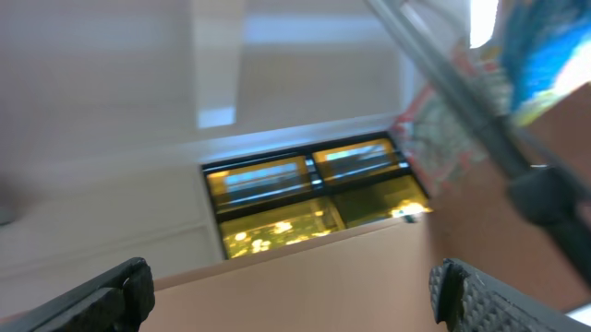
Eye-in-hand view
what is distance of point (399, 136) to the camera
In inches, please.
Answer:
Approximately 121.1 inches.
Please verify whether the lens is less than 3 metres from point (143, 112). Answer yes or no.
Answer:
Yes.
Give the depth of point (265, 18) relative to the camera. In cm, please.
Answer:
Approximately 197.4 centimetres.
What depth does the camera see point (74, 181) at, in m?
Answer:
Approximately 2.348 metres.
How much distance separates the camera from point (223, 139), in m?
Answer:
Approximately 2.568 metres.
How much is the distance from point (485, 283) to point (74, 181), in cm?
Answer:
Approximately 290.5 centimetres.
